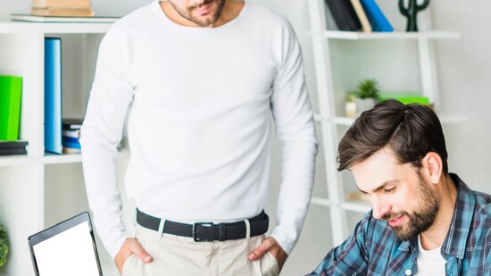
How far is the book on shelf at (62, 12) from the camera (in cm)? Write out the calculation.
Edge pixels: (31, 12), (92, 12)
Physical size ≈ 20.0 cm
Size in the image = 92 - 31 = 61 px
Focal length ≈ 900 px
Depth = focal length · physical size / size in the image = 900 · 20.0 / 61 = 295.1 cm
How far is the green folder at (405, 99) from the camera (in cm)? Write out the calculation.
Edge pixels: (379, 96), (429, 99)
Physical size ≈ 20.9 cm
Size in the image = √((429 - 379)² + (99 - 96)²) = 50 px
Depth = focal length · physical size / size in the image = 900 · 20.9 / 50 = 376.2 cm
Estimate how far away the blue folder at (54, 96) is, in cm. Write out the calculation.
Edge pixels: (53, 37), (52, 154)
Physical size ≈ 37.7 cm
Size in the image = √((53 - 52)² + (154 - 37)²) = 117 px
Depth = focal length · physical size / size in the image = 900 · 37.7 / 117 = 290.0 cm
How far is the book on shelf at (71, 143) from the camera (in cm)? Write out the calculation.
Edge pixels: (62, 141), (80, 144)
Physical size ≈ 5.9 cm
Size in the image = √((80 - 62)² + (144 - 141)²) = 18 px
Depth = focal length · physical size / size in the image = 900 · 5.9 / 18 = 295.0 cm
